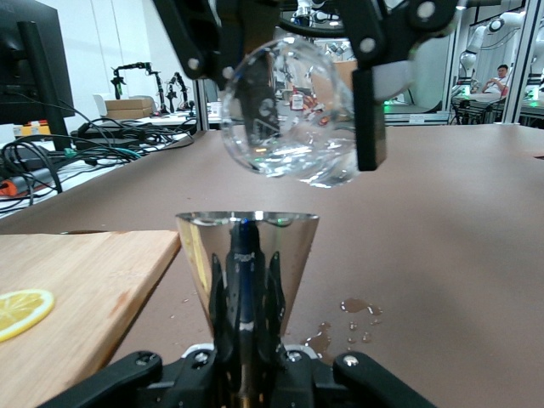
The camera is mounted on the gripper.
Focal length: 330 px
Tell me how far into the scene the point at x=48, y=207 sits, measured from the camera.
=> I'd estimate 50.3 cm.
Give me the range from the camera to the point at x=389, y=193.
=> Maybe 51.0 cm.
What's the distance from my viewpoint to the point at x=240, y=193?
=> 53.9 cm or so.
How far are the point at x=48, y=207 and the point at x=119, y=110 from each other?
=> I'd say 207.4 cm.
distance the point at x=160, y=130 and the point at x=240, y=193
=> It comes to 77.0 cm.
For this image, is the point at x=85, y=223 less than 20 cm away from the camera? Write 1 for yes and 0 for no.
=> 0
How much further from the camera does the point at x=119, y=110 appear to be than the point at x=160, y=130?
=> It's 113.7 cm deeper.
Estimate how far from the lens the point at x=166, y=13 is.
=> Around 18.4 cm.
